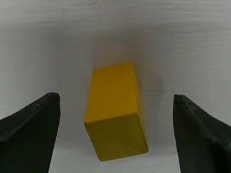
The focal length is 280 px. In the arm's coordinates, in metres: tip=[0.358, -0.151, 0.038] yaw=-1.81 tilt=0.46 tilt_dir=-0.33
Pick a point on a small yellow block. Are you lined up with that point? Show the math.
Small yellow block: at (115, 120)
Going straight down, the gripper lands at: (115, 100)
Gap right in the picture: about 0.000 m
Gap up in the picture: about 0.004 m
Picture right, in the arm's axes = (cos(yaw), sin(yaw)) = (cos(-1.81), sin(-1.81)) = (-0.237, -0.972)
Picture up, in the arm's axes = (-sin(yaw), cos(yaw)) = (0.972, -0.237)
Move = gap right * picture right + gap up * picture up = 0.000 * (-0.237, -0.972) + 0.004 * (0.972, -0.237) = (0.004, -0.001) m
New position = tip + move = (0.358, -0.151) + (0.004, -0.001) = (0.362, -0.152) m
Distance to move = sqrt(0.004^2 + (-0.001)^2) = 0.004 m
Lined up (within 0.02 m)? 0.004 < 0.02, so yes
